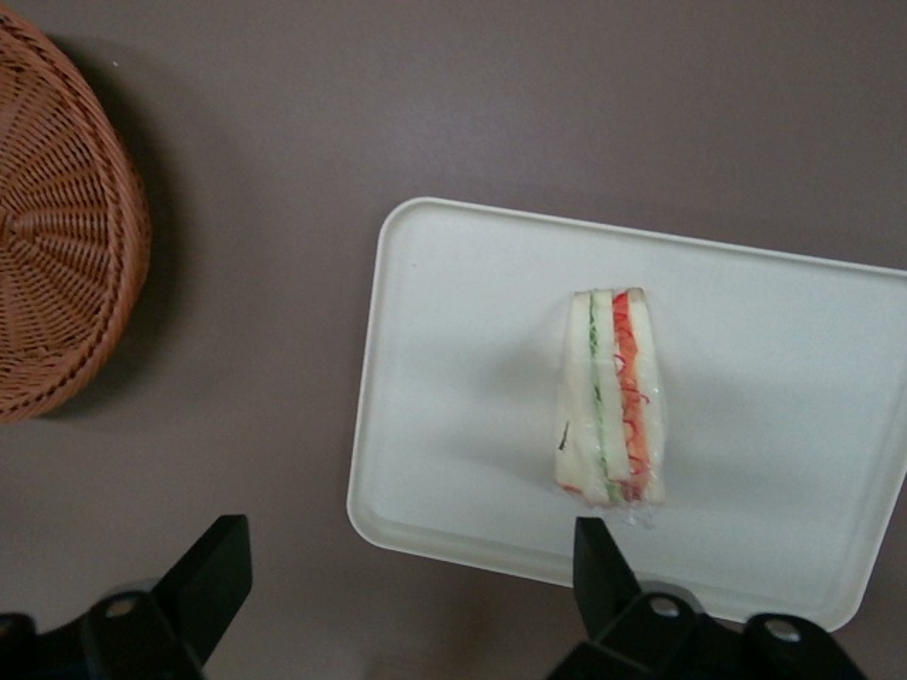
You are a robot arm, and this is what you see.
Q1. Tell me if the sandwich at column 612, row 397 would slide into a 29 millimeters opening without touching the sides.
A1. no

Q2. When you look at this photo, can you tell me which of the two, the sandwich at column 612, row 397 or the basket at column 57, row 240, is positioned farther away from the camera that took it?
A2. The basket is deeper.

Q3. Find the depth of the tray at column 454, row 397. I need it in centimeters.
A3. Close to 40.7 centimeters.

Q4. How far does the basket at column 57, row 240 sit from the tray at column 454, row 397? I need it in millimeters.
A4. Close to 318 millimeters.

